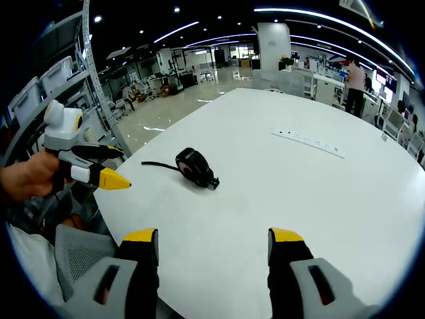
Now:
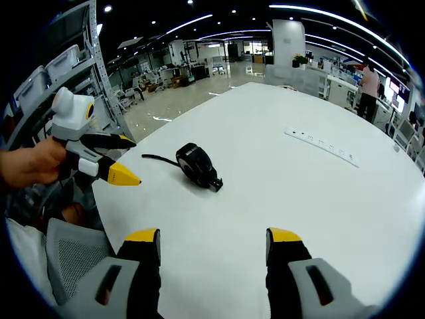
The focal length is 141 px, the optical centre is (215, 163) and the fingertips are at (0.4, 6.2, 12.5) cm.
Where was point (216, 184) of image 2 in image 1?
[213, 182]
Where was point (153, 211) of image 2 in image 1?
[156, 213]
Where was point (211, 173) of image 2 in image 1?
[208, 174]
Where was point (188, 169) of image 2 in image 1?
[187, 171]
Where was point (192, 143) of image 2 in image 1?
[190, 148]
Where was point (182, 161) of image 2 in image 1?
[182, 164]
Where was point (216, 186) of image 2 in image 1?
[214, 184]
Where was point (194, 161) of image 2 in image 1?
[193, 163]
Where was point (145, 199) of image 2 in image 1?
[148, 204]
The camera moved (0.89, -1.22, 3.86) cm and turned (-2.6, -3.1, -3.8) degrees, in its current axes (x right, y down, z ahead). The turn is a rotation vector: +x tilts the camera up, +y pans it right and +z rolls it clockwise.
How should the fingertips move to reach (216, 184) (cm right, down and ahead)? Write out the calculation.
In image 1: (213, 182)
Lens distortion: small
Without the rotation = (213, 182) rotated by (2.6, 3.1, 3.8) degrees = (220, 176)
Disparity in y = 176 - 184 = -8 px, too small to triangulate
Depth ≈ 29.6 cm
Right of the camera = (x - centre x) * depth / focal length = (216 - 215) * 29.6 / 141 = 0.2 cm
Down from the camera = (y - centre y) * depth / focal length = (184 - 163) * 29.6 / 141 = 4.4 cm
Offset = (right, down, depth) - fingertips = (0.2, 4.4, 29.6) - (0.4, 6.2, 12.5) = (-0.2, -1.8, 17.1) cm
Between the fingers? no
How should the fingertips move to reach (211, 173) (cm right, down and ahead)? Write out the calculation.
In image 1: (208, 174)
Lens distortion: small
Without the rotation = (208, 174) rotated by (2.6, 3.1, 3.8) degrees = (215, 167)
Disparity in y = 167 - 173 = -6 px, too small to triangulate
Depth ≈ 29.1 cm
Right of the camera = (x - centre x) * depth / focal length = (211 - 215) * 29.1 / 141 = -0.8 cm
Down from the camera = (y - centre y) * depth / focal length = (173 - 163) * 29.1 / 141 = 2.1 cm
Offset = (right, down, depth) - fingertips = (-0.8, 2.1, 29.1) - (0.4, 6.2, 12.5) = (-1.2, -4.1, 16.6) cm
Between the fingers? no
